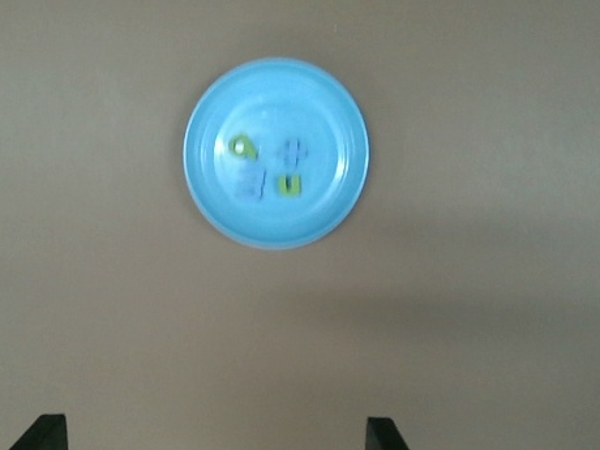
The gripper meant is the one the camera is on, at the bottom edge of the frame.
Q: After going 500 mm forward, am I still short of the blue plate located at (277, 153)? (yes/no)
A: no
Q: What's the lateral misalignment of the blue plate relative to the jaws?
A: right 42 mm
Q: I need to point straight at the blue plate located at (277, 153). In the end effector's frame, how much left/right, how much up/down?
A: right 42 mm and up 139 mm
